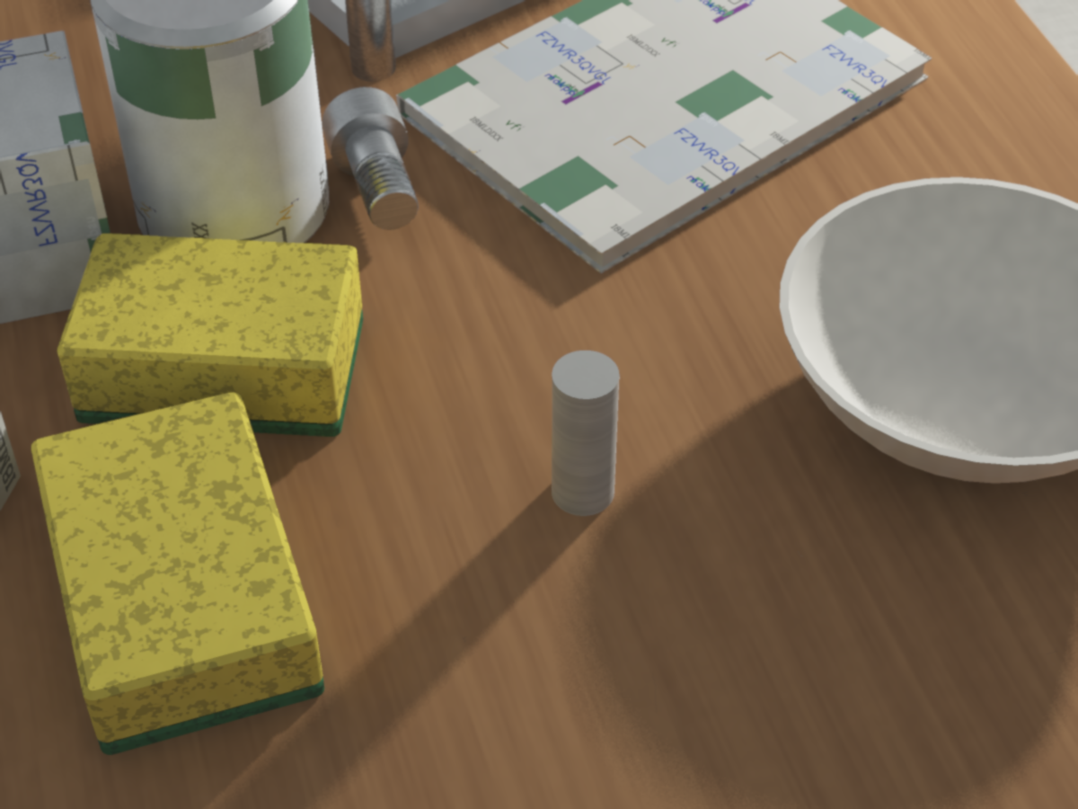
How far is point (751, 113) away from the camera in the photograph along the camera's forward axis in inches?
29.52

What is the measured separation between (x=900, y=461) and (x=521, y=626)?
0.147 m

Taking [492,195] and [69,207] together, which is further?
[492,195]

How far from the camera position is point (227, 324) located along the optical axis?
63.2 centimetres

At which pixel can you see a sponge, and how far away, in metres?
[175, 573], 0.566 metres

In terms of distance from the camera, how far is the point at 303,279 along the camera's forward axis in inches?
25.47

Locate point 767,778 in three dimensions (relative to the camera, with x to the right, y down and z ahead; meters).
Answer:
(0.068, 0.111, 0.554)

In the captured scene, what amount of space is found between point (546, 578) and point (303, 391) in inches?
4.13

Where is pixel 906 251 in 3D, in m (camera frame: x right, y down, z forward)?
(0.134, -0.056, 0.678)

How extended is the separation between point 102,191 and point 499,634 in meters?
0.266

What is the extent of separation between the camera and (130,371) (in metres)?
0.628

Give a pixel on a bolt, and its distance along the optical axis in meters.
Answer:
(372,153), 0.711 meters

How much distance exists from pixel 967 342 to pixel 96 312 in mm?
307

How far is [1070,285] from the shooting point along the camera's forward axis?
2.189 ft

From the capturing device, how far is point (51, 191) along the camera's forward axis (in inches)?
25.52

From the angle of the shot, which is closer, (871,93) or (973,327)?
(973,327)

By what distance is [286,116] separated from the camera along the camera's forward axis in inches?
26.05

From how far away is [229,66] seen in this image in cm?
63.2

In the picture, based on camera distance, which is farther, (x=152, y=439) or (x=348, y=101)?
(x=348, y=101)
